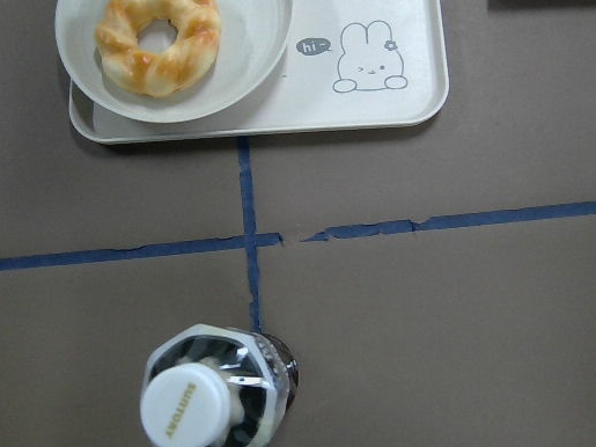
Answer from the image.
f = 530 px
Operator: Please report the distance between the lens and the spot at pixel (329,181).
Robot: 16.7 inches
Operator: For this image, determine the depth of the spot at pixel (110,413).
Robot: 15.5 inches
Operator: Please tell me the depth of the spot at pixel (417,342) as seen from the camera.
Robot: 15.5 inches
